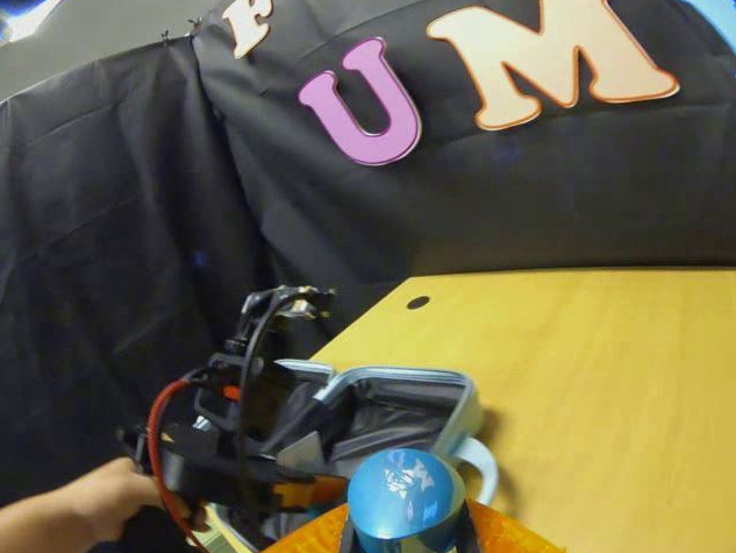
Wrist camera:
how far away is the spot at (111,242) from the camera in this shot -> 82.5 cm
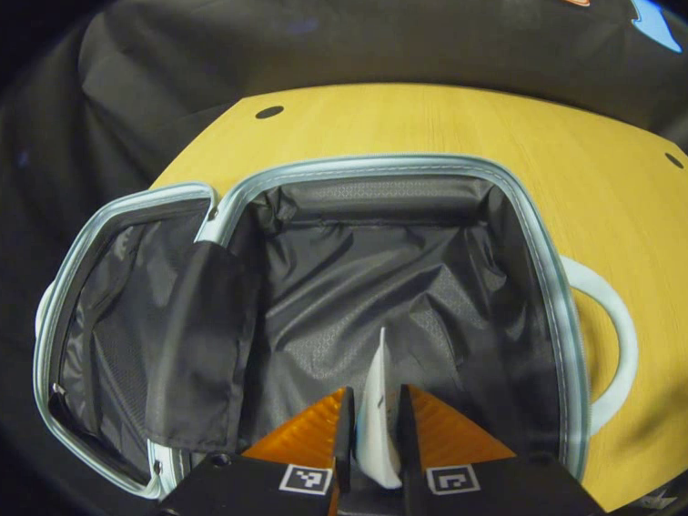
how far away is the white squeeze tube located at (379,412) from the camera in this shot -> 9.5 cm
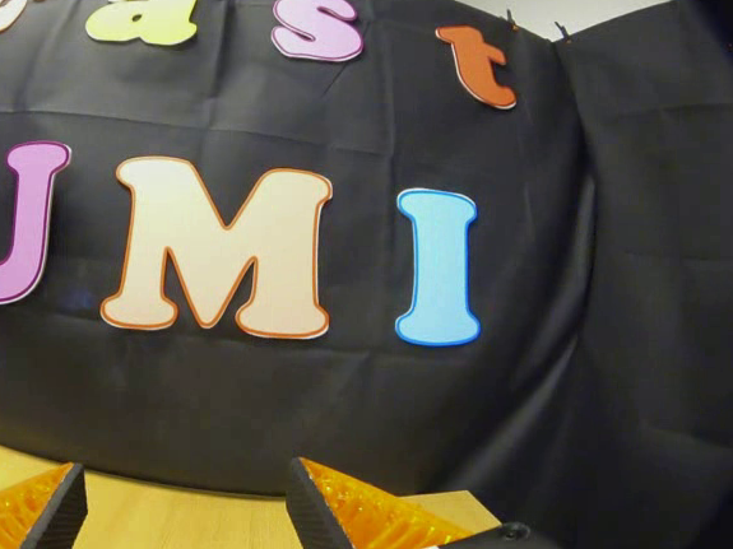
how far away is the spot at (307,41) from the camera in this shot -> 73.7 cm
